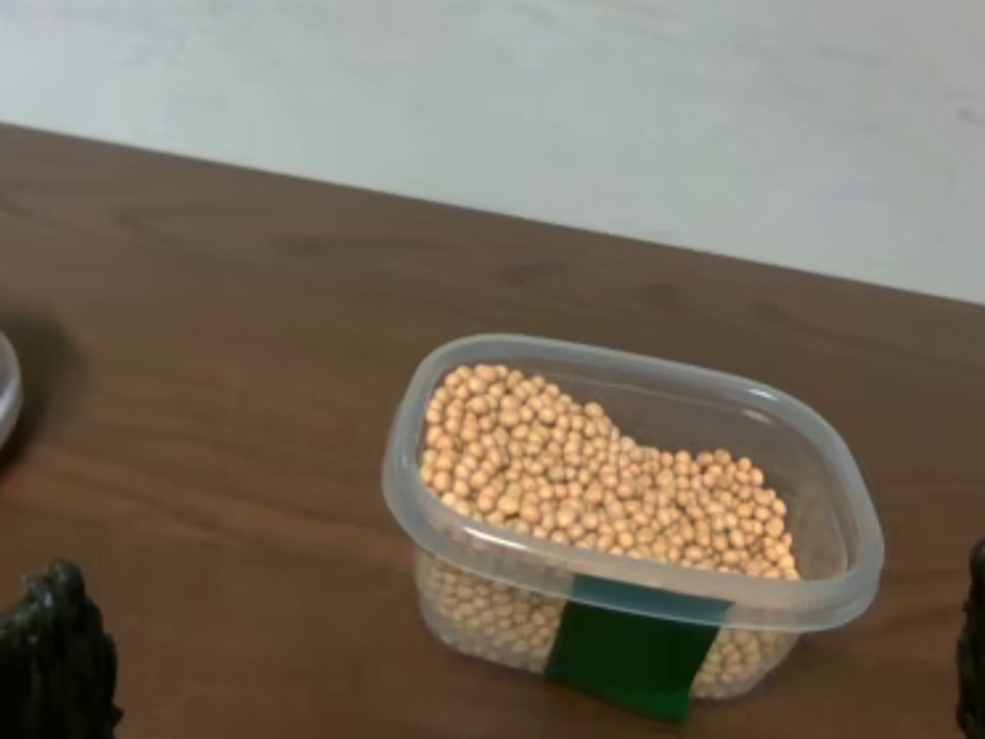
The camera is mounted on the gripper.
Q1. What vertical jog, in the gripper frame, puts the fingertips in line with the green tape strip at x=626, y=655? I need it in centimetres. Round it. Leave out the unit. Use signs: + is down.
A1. 13

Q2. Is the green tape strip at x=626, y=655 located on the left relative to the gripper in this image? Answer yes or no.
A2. No

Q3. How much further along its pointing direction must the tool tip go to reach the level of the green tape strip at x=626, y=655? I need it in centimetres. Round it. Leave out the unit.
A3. 13

